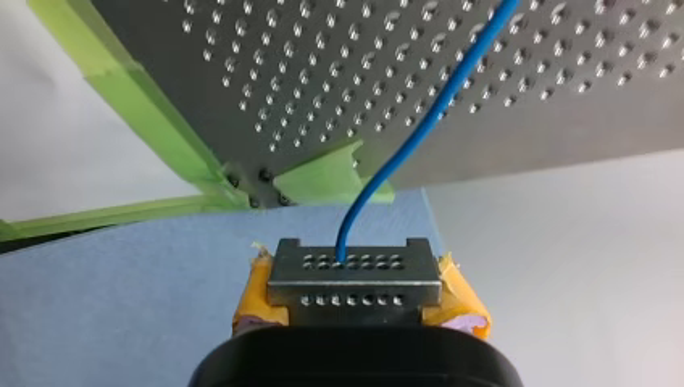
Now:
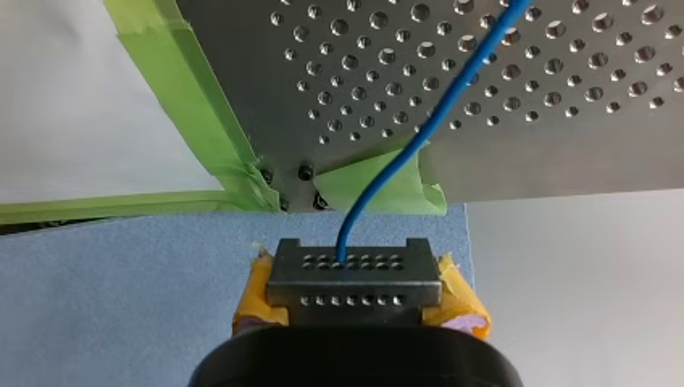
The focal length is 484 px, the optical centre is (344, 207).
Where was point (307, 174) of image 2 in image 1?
[266, 177]
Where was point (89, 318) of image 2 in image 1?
[109, 313]
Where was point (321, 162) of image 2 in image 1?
[276, 166]
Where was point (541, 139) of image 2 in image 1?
[456, 132]
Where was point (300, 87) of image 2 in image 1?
[242, 107]
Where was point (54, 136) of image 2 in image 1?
[52, 162]
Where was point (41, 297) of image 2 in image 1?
[66, 298]
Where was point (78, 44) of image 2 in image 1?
[55, 88]
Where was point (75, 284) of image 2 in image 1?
[92, 285]
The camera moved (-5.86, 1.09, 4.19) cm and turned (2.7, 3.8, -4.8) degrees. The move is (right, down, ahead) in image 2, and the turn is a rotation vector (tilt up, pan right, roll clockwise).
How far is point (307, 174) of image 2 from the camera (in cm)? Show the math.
Same point in image 1: (266, 177)
Lens distortion: small
With the camera's turn undone = (266, 177) rotated by (-2.7, -3.8, 4.8) degrees = (235, 192)
Parallax in x = 235 - 307 = -72 px
Pixels from centre = 235 - 344 = -109 px
Depth = (focal length · move right - pixels from centre · move ahead) / parallax = (484 · (-5.86) - (-109) · 4.19) / (-72) = (-2836.24 - (-456.71)) / (-72) = -2379.53 / (-72) = 33.0 cm
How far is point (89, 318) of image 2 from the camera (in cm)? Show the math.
Same point in image 1: (109, 313)
Lens distortion: small
With the camera's turn undone = (109, 313) rotated by (-2.7, -3.8, 4.8) degrees = (56, 319)
Parallax in x = 56 - 89 = -33 px
Pixels from centre = 56 - 344 = -288 px
Depth = (focal length · move right - pixels from centre · move ahead) / parallax = (484 · (-5.86) - (-288) · 4.19) / (-33) = (-2836.24 - (-1206.72)) / (-33) = -1629.52 / (-33) = 49.4 cm
